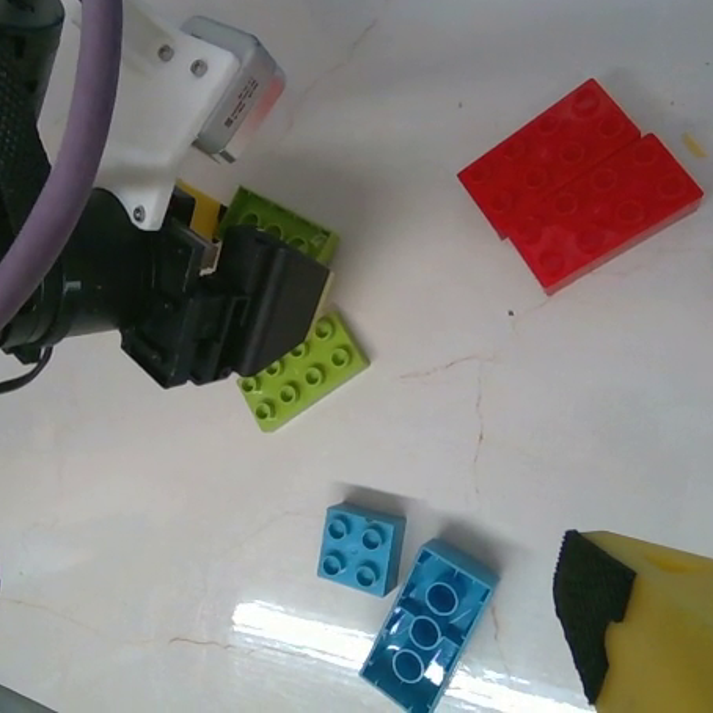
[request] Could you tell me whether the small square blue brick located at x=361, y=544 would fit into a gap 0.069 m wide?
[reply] Yes.
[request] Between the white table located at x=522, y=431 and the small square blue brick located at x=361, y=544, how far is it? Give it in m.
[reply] Approximately 0.084 m.
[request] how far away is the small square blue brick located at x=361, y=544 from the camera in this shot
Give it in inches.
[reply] Approximately 10.5 in.
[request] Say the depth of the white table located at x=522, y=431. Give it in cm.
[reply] Approximately 26.0 cm.
